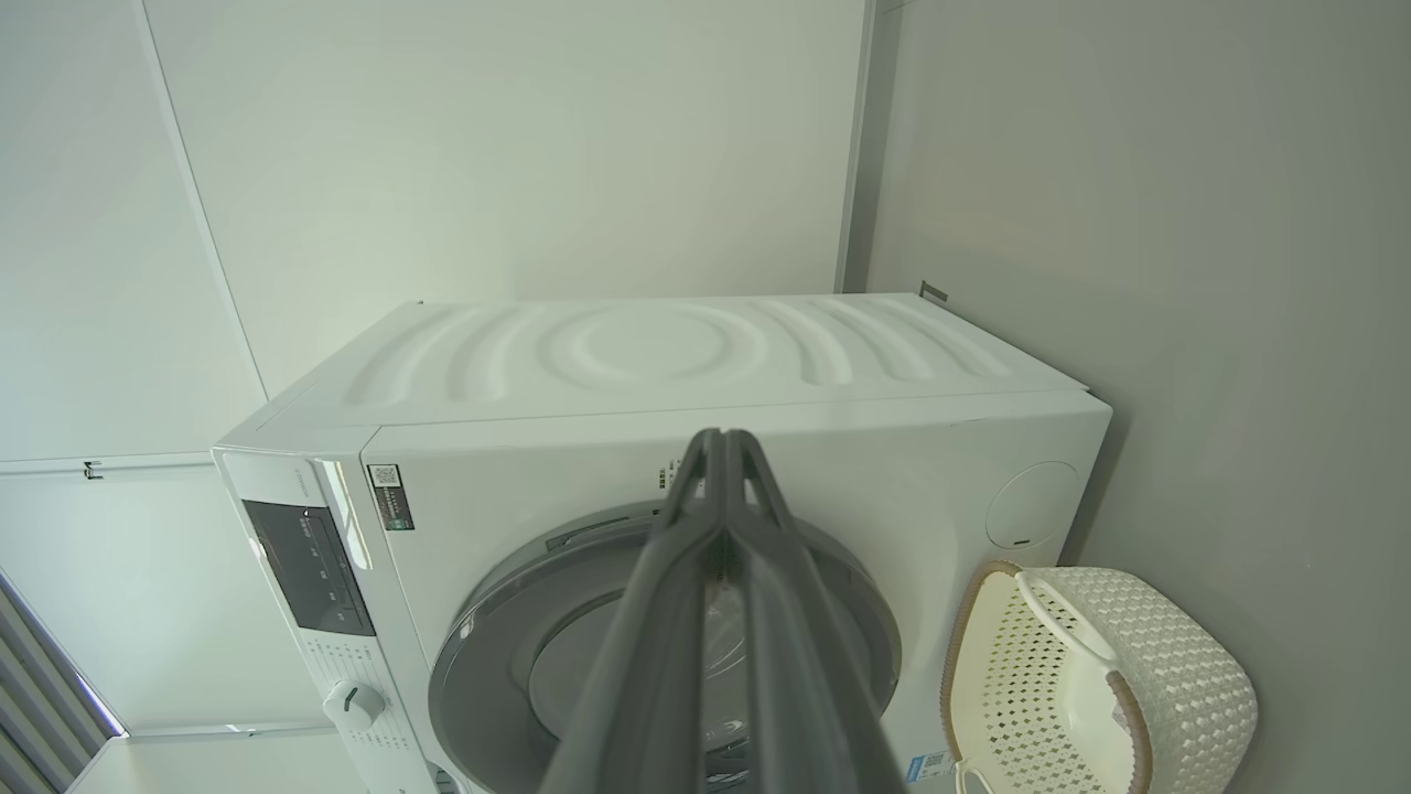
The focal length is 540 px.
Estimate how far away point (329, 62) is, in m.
0.764
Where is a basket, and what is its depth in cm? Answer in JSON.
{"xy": [1070, 679], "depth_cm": 58.2}
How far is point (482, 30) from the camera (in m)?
0.791
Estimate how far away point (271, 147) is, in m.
0.793
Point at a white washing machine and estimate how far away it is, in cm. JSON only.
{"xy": [448, 475], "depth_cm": 43.4}
